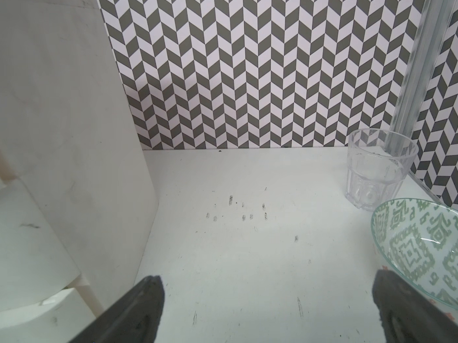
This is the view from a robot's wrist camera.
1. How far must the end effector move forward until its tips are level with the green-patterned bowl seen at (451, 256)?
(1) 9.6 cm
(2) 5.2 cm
1
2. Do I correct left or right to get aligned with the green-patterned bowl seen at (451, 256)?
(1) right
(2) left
1
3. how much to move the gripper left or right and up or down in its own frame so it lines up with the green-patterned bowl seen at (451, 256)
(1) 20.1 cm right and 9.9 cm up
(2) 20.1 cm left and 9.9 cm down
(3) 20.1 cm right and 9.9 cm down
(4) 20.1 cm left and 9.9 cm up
3
